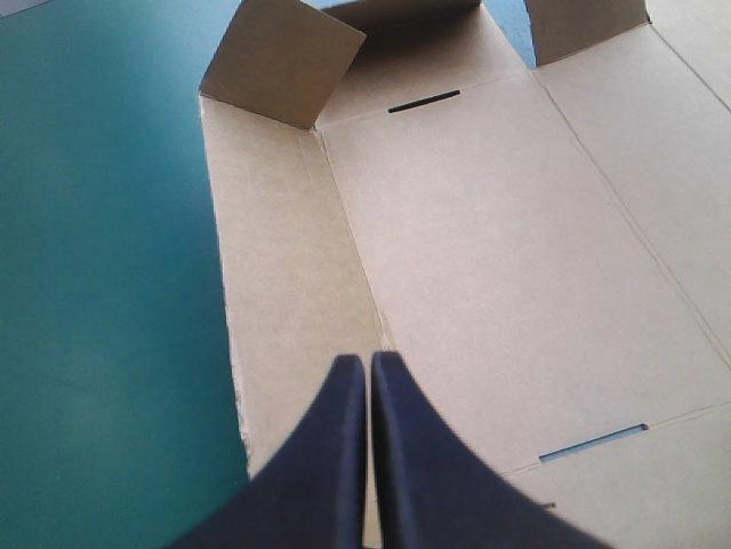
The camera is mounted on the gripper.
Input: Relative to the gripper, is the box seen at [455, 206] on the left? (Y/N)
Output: N
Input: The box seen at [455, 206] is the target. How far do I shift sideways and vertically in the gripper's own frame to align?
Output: right: 0.064 meters, down: 0.038 meters
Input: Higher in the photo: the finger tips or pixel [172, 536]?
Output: the finger tips
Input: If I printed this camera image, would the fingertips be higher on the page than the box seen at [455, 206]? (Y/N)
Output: N
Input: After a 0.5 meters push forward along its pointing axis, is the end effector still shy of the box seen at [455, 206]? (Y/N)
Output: N
